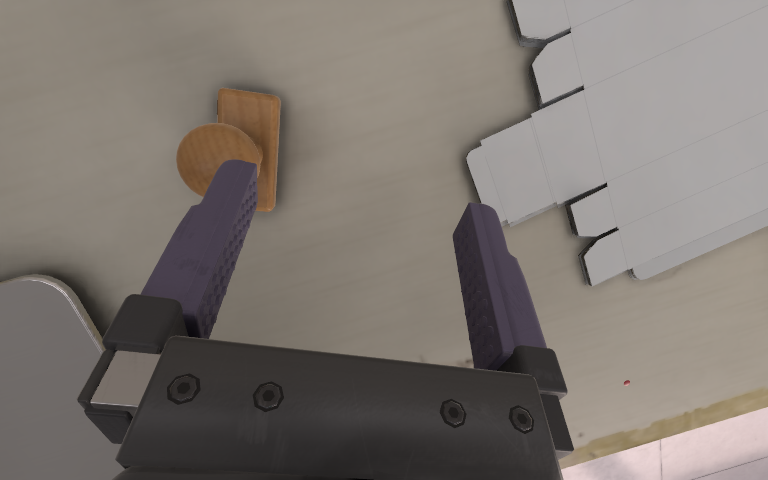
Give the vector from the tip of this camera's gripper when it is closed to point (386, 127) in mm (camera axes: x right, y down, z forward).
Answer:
(9, -52, 92)

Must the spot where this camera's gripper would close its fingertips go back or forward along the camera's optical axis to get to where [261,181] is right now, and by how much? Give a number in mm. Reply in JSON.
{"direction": "forward", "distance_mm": 77}

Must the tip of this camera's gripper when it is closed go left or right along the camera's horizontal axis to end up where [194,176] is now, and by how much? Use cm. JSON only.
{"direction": "left", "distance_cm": 6.6}

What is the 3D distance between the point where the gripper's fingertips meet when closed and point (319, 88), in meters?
0.112

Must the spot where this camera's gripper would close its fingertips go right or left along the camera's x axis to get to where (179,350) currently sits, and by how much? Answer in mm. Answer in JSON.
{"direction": "left", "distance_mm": 27}

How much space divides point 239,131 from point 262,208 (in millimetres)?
62

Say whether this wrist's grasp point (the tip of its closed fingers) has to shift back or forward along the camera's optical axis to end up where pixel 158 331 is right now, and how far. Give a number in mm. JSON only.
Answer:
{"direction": "back", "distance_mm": 57}

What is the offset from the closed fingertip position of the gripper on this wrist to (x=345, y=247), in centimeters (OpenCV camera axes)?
(-1.7, 1.8, 11.1)

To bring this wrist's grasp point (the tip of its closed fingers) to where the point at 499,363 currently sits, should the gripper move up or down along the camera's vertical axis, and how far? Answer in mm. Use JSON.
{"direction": "down", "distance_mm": 44}

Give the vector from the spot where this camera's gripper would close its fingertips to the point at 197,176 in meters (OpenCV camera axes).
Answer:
(-0.065, -0.011, 0.018)

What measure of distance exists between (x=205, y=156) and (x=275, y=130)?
63 mm

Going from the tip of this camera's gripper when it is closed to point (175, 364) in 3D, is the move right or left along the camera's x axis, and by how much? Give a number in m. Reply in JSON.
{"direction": "left", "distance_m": 0.027}

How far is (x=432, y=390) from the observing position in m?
0.069

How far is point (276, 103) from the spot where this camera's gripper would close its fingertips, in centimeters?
10.1

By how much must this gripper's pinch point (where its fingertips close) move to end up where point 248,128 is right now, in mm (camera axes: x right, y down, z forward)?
(-63, -45, 68)

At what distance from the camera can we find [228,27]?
0.198 meters

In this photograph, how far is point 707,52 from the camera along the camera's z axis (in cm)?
22.2

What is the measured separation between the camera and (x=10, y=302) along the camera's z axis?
0.693 ft

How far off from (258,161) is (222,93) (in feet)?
0.190

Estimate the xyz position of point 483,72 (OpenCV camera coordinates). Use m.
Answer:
(0.057, -0.095, 0.218)
